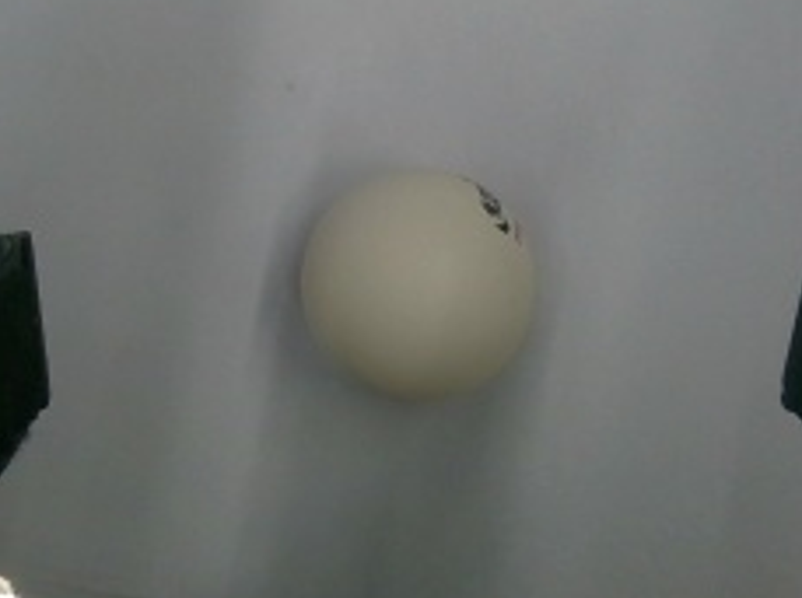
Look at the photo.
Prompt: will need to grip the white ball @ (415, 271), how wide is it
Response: 3.9 cm.

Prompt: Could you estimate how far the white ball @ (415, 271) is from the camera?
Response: 11.9 cm.

